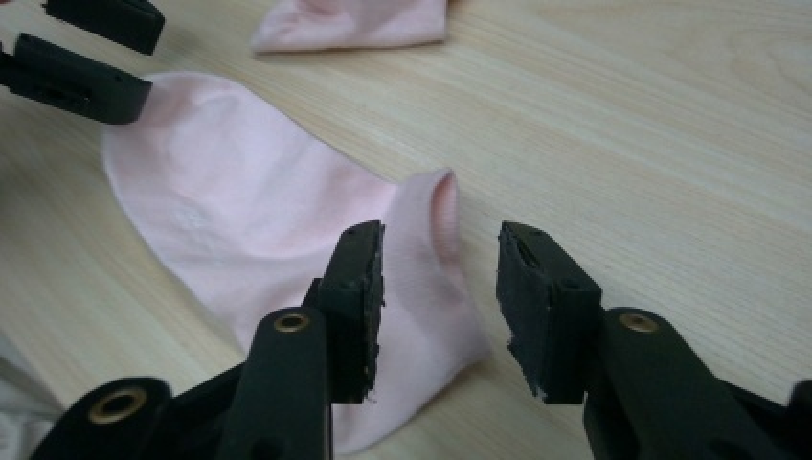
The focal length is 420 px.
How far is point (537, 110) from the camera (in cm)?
16.5
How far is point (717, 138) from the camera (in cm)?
14.8
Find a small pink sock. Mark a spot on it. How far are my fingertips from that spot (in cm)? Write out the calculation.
Where the fingertips would meet: at (438, 254), depth: about 11.2 cm
Small pink sock: at (305, 23), depth: about 19.0 cm
Ahead = object depth - fingertip depth = 19.0 - 11.2 = 7.8 cm
Right of the fingertips: about -5.4 cm
Down from the fingertips: about -10.1 cm
Total distance = sqrt(ahead^2 + right^2 + down^2) = sqrt(7.8^2 + (-5.4)^2 + (-10.1)^2) = 13.9 cm
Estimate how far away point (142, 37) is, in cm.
19.4
